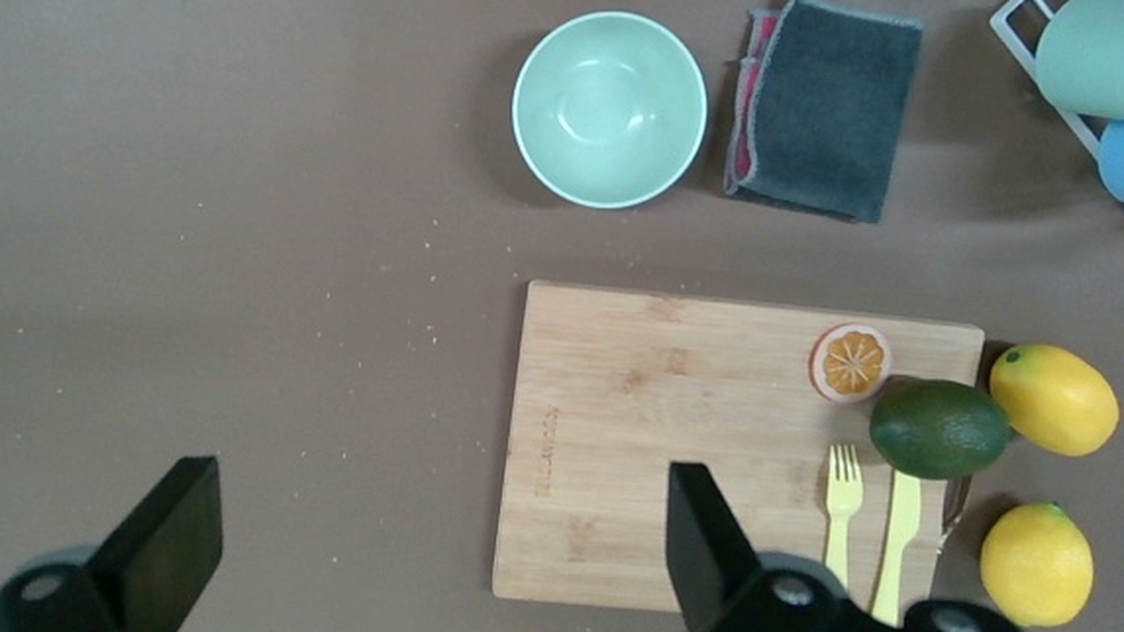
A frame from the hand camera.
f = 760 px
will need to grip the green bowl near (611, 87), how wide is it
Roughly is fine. 12 centimeters
